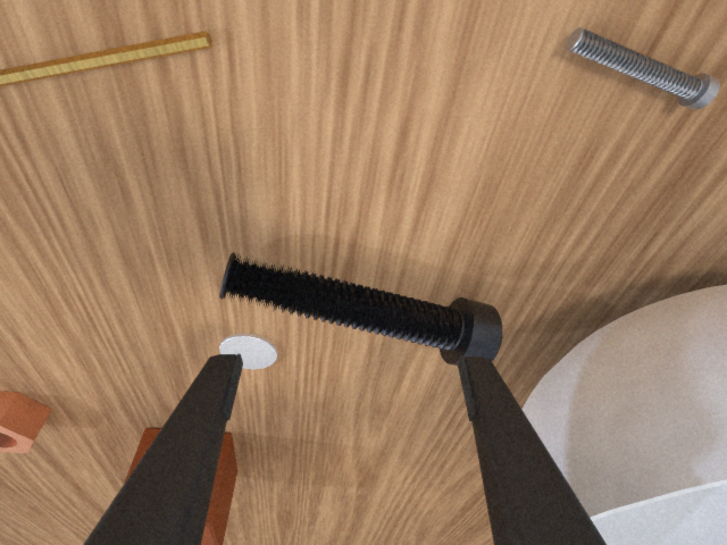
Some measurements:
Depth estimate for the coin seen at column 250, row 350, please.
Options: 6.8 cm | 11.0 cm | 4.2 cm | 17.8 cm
17.8 cm
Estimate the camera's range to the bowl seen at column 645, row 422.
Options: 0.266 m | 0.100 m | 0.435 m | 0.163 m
0.100 m
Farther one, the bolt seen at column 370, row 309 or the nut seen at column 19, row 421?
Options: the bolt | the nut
the nut
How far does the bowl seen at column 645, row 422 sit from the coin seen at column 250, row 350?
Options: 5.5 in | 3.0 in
5.5 in
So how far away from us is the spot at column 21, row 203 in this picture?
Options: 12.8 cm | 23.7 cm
12.8 cm
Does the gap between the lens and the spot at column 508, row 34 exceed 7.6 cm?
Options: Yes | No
Yes
